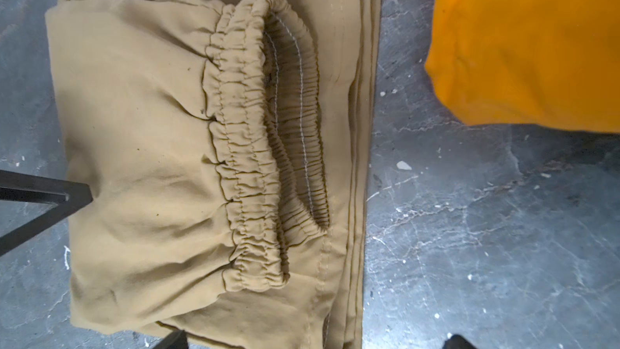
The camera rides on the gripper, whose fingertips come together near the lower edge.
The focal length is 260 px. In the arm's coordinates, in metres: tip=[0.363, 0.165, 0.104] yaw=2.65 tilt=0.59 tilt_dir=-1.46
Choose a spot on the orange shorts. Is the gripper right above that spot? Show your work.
Orange shorts: pixel (566, 42)
Where the gripper would land: (363, 275)
Gap right in the picture ≈ 0.083 m
Gap up in the picture ≈ 0.099 m
Picture right, in the arm's axes = (cos(yaw), sin(yaw)) = (cos(2.65), sin(2.65)) = (-0.882, 0.472)
Picture up, in the arm's axes = (-sin(yaw), cos(yaw)) = (-0.472, -0.882)
Move = gap right × picture right + gap up × picture up = 0.083 × (-0.882, 0.472) + 0.099 × (-0.472, -0.882) = (-0.120, -0.048) m
New position = tip + move = (0.363, 0.165) + (-0.120, -0.048) = (0.243, 0.117) m
Length of the move = √((-0.120)² + (-0.048)²) = 0.129 m
Lined up (within 0.02 m)? 0.129 ≥ 0.02, so no
